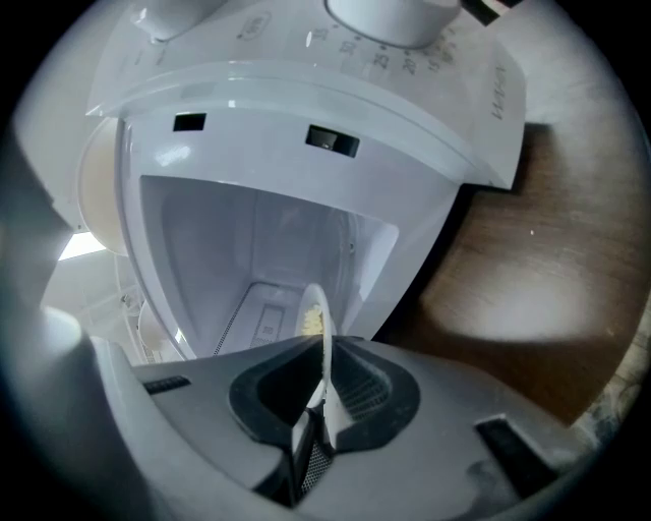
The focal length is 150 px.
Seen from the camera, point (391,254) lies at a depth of 3.6in.
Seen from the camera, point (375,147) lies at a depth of 2.5in.
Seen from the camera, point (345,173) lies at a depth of 2.7in.
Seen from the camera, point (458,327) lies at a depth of 2.9in.
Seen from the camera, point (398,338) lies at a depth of 4.9in.
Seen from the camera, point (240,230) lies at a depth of 11.3in.
